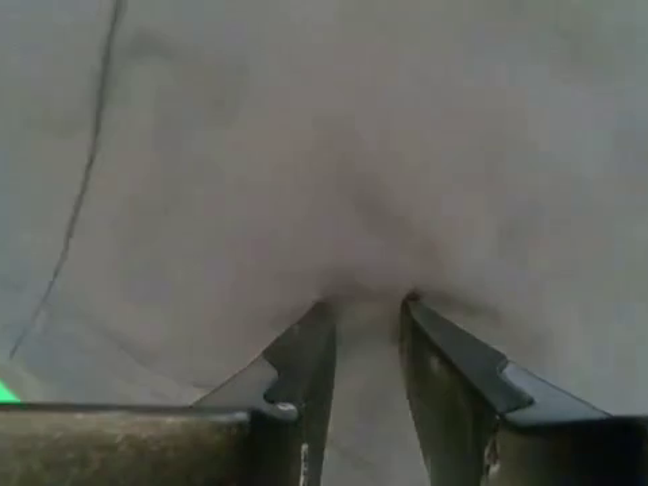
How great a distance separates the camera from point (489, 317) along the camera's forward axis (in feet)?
0.350

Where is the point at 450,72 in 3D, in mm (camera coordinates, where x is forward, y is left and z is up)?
(106, -30, 41)

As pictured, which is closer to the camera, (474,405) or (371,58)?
(474,405)

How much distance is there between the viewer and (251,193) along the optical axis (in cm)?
11.4

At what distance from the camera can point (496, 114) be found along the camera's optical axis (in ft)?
0.348

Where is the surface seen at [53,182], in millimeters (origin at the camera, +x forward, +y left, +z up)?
(120, 76, 17)

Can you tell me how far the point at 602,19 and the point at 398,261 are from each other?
0.071 meters

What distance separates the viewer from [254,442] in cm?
3.6

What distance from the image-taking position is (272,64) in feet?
0.358

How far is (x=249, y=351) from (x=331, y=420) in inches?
1.09

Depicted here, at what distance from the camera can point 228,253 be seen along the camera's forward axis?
0.116 m

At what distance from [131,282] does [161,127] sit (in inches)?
1.68

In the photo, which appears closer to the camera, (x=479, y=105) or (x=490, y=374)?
(x=490, y=374)

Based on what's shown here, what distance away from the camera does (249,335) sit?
0.382 feet

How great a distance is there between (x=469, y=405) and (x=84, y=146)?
11.4 cm

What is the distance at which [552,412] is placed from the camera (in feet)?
0.185

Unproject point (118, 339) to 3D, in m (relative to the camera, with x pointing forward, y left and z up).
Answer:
(0.119, 0.057, -0.027)

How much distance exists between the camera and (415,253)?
108mm

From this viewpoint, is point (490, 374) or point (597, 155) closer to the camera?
point (490, 374)

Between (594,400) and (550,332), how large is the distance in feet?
0.065

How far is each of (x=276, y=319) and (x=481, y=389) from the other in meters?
0.063
